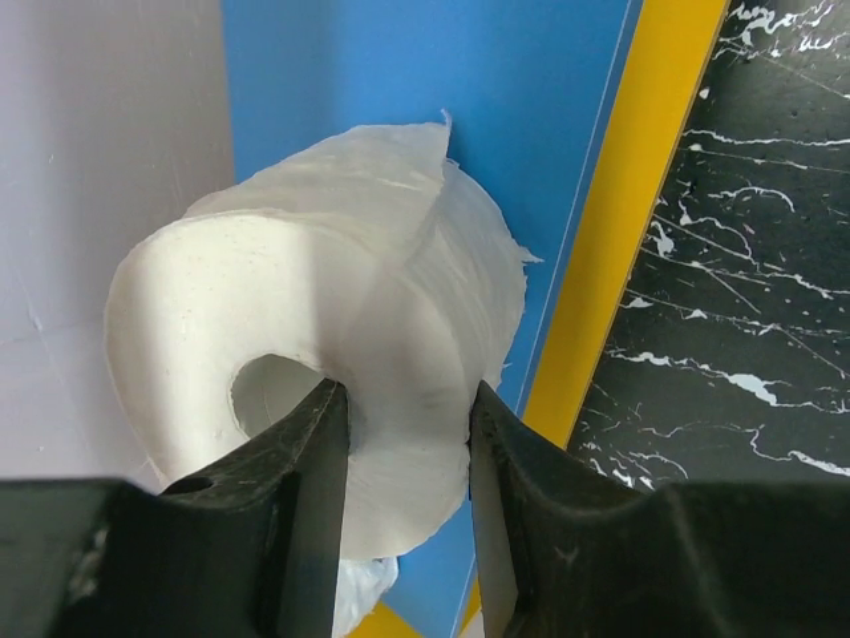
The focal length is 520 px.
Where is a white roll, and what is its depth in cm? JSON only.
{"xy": [359, 262], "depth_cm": 10.7}
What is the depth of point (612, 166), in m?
0.297
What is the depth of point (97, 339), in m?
0.394
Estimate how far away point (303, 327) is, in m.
0.119
